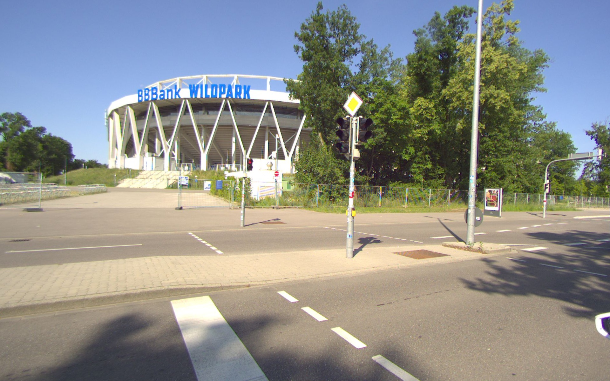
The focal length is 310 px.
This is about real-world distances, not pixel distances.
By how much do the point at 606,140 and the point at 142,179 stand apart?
108 m

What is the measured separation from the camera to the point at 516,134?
170ft

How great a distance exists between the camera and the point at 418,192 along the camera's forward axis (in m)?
34.1

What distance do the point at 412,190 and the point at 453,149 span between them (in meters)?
8.66

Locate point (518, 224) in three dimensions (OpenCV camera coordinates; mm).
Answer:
(11902, 1712, 17582)

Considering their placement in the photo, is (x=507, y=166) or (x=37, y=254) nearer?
(x=37, y=254)

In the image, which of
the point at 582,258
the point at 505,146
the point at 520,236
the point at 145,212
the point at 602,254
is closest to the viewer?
the point at 582,258

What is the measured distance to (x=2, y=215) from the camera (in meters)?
13.9

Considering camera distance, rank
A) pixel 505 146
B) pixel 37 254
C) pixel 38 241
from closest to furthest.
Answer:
pixel 37 254 → pixel 38 241 → pixel 505 146

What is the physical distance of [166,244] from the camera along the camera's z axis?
8.41 metres

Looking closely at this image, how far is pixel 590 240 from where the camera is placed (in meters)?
11.2

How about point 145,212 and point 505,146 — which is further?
point 505,146

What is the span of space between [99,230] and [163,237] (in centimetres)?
302

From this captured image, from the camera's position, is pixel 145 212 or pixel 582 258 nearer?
pixel 582 258

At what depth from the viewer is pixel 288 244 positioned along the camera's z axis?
8624 millimetres

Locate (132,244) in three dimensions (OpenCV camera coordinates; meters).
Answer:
(-4.70, 1.34, 8.39)

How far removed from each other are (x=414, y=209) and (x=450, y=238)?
1779 centimetres

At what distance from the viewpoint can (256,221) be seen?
1562 cm

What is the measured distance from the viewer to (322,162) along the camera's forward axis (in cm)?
2774

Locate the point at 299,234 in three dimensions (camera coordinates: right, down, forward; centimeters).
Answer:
(-28, 143, 1127)

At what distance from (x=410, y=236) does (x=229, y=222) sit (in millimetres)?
8214

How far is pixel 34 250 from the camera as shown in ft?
24.2

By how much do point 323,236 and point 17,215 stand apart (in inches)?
556
